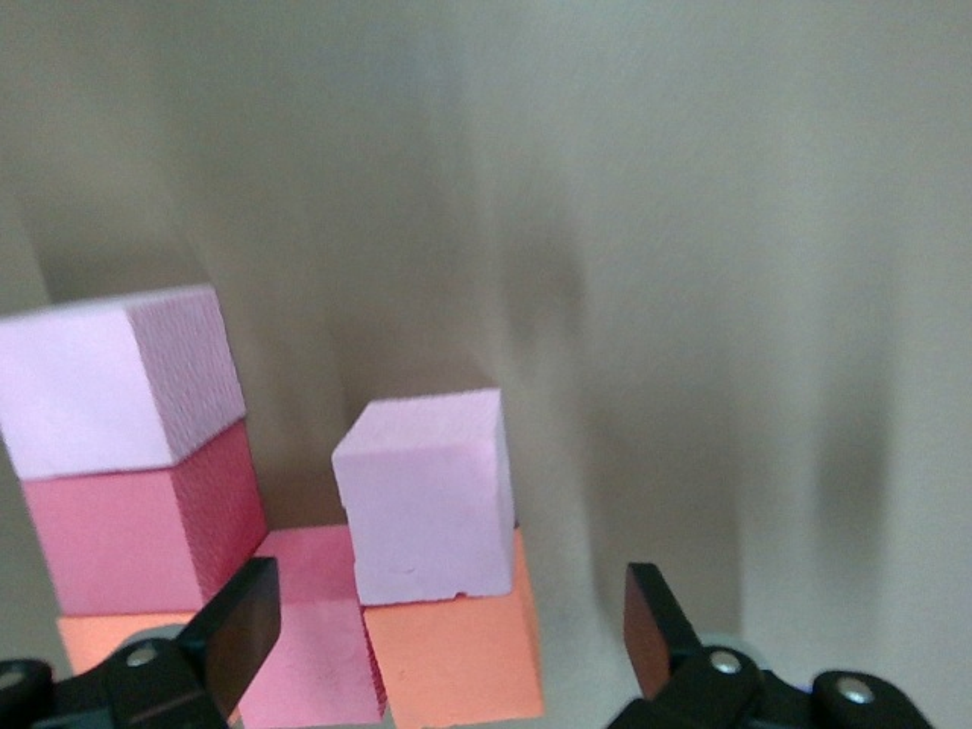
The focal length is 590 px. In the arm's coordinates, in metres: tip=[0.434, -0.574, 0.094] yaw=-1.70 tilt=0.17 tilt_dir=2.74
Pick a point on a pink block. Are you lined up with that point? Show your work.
Pink block: at (419, 463)
Where the gripper would land: (467, 513)
Gap right in the picture ~ -0.016 m
Gap up in the picture ~ 0.018 m
Picture right, in the arm's axes = (cos(yaw), sin(yaw)) = (cos(-1.70), sin(-1.70)) = (-0.129, -0.992)
Picture up, in the arm's axes = (-sin(yaw), cos(yaw)) = (0.992, -0.129)
Move = gap right * picture right + gap up * picture up = -0.016 * (-0.129, -0.992) + 0.018 * (0.992, -0.129) = (0.020, 0.014) m
Goal = tip + move = (0.434, -0.574) + (0.020, 0.014) = (0.454, -0.560) m
Length of the move = sqrt(0.020**2 + 0.014**2) = 0.024 m
Lined up (within 0.02 m)? 0.024 >= 0.02, so no
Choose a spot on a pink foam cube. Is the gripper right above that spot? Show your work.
Pink foam cube: at (132, 539)
Where the gripper would land: (467, 513)
Gap right in the picture ~ -0.126 m
Gap up in the picture ~ -0.013 m
Picture right, in the arm's axes = (cos(yaw), sin(yaw)) = (cos(-1.70), sin(-1.70)) = (-0.129, -0.992)
Picture up, in the arm's axes = (-sin(yaw), cos(yaw)) = (0.992, -0.129)
Move = gap right * picture right + gap up * picture up = -0.126 * (-0.129, -0.992) + (-0.013) * (0.992, -0.129) = (0.003, 0.127) m
Goal = tip + move = (0.434, -0.574) + (0.003, 0.127) = (0.437, -0.447) m
Length of the move = sqrt(0.003**2 + 0.127**2) = 0.127 m
Lined up (within 0.02 m)? 0.127 >= 0.02, so no
